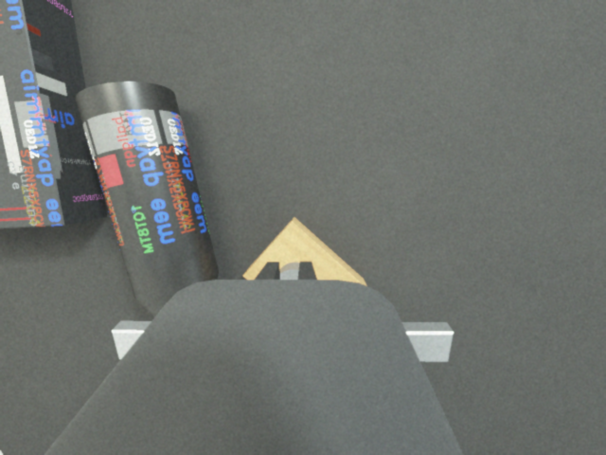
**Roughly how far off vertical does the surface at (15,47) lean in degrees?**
Approximately 90 degrees.

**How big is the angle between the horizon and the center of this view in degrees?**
Approximately 80 degrees.

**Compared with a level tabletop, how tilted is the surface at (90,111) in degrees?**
Approximately 20 degrees.

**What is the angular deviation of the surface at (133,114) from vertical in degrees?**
Approximately 62 degrees.

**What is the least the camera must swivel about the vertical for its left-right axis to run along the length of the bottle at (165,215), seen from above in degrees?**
Approximately 79 degrees.

